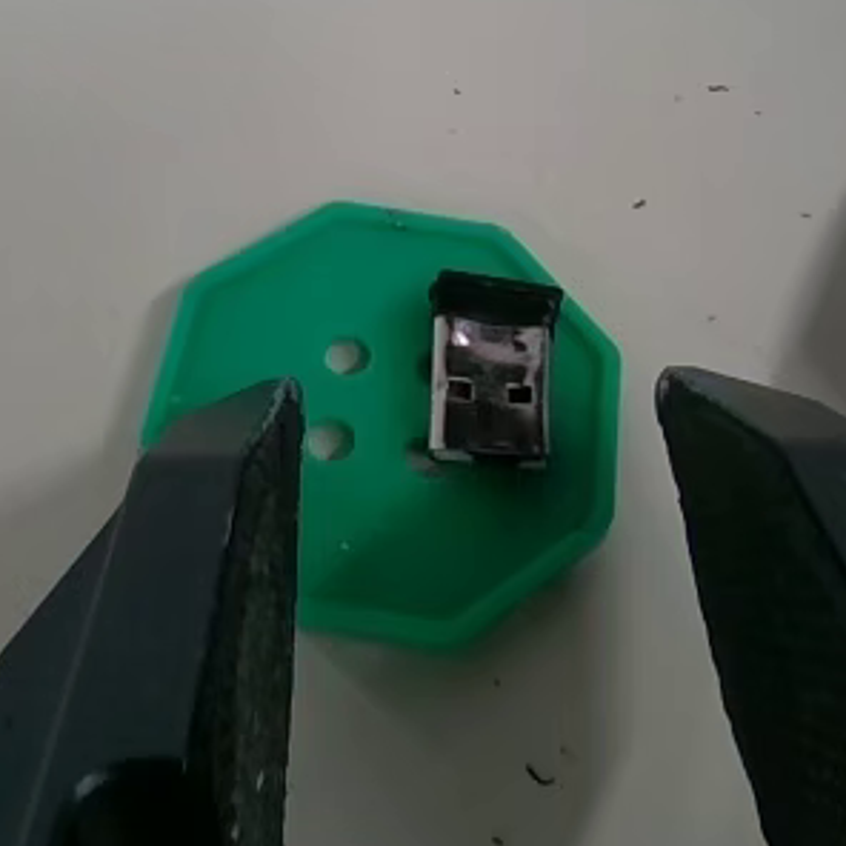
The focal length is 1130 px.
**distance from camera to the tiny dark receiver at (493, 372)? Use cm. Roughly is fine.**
11

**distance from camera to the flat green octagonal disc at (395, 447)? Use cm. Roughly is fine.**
11

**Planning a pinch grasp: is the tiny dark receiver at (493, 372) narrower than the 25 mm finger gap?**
yes

